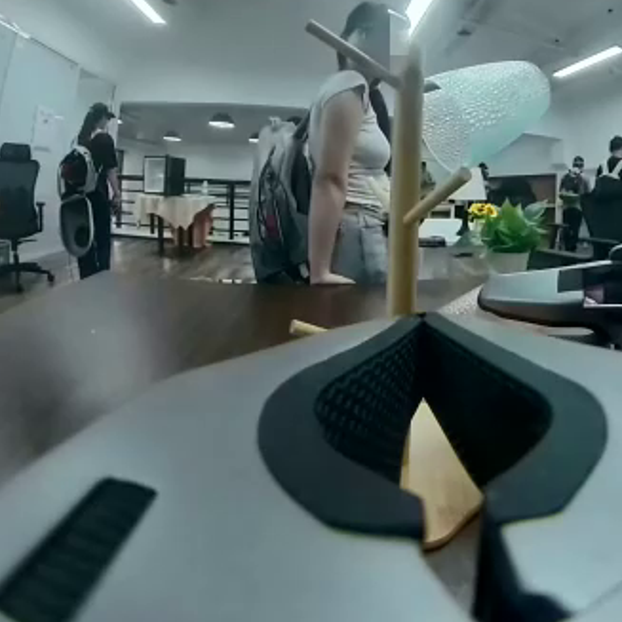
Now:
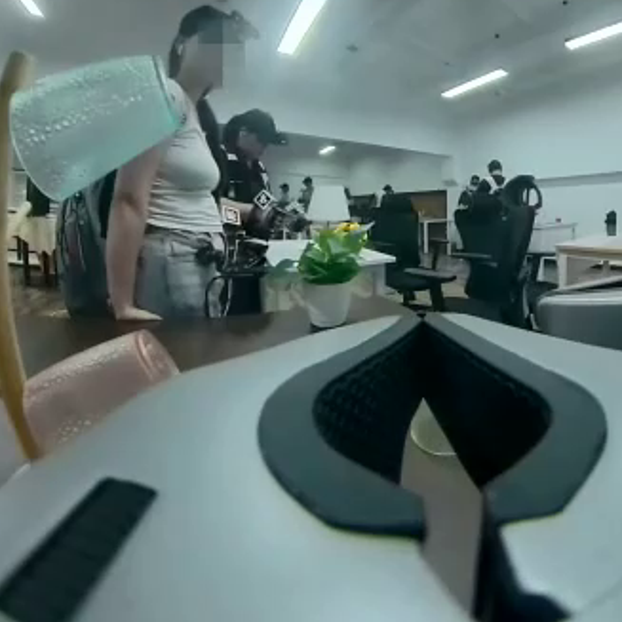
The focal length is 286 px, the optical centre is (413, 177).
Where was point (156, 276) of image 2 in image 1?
[352, 245]
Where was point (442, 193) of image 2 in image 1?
[551, 176]
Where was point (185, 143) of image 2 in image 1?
[369, 128]
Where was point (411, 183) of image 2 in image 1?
[520, 166]
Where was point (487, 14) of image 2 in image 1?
out of view
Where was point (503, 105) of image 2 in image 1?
[617, 84]
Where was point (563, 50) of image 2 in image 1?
out of view
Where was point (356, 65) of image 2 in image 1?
[465, 49]
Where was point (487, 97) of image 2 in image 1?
[601, 77]
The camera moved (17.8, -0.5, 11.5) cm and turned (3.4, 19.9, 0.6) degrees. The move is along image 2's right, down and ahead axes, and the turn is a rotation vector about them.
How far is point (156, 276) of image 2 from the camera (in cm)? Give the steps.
Match in image 1: (352, 245)
Lens distortion: too large to triangulate
Depth by eye ≈ 49.3 cm
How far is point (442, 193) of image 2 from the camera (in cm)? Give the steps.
Match in image 1: (551, 176)
Lens distortion: too large to triangulate
Depth by eye ≈ 613.6 cm
